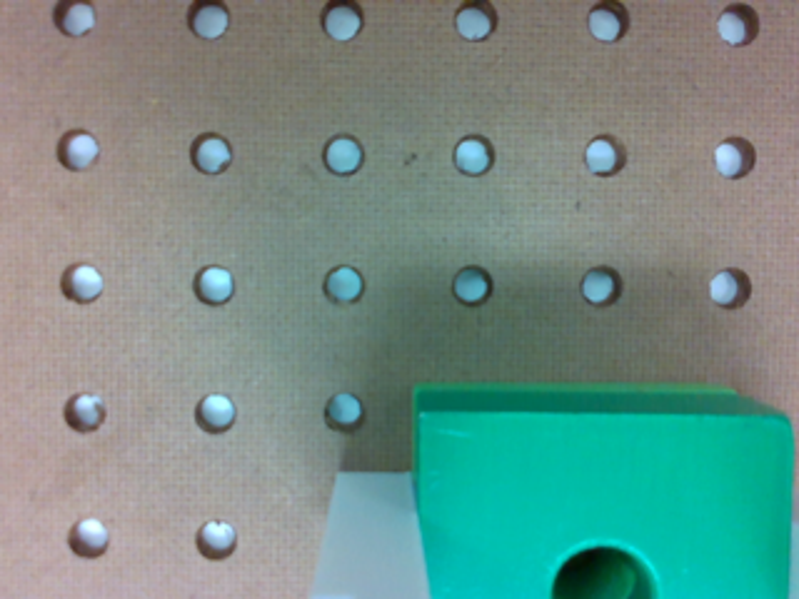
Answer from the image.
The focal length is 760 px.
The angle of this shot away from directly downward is 4 degrees.
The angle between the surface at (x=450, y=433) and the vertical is 83 degrees.
